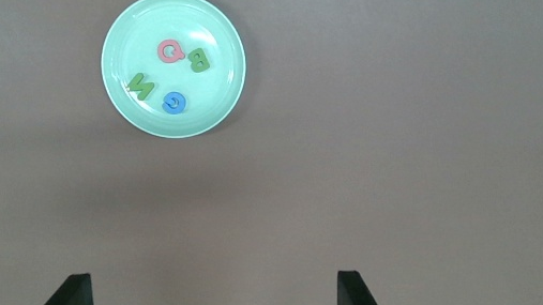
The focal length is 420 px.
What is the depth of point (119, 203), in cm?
63.1
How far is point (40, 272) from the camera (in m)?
0.654
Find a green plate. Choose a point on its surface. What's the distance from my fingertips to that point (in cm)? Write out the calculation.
Where the fingertips would meet: at (215, 278), depth ≈ 16.4 cm
Green plate: at (174, 66), depth ≈ 59.0 cm
Forward = object depth - fingertip depth = 59.0 - 16.4 = 42.6 cm
Right of the fingertips ≈ -8.6 cm
Down from the fingertips ≈ -14.7 cm
Total distance = √(forward² + right² + down²) = √(42.6² + (-8.6)² + (-14.7)²) = 45.9 cm
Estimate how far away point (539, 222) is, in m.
0.627
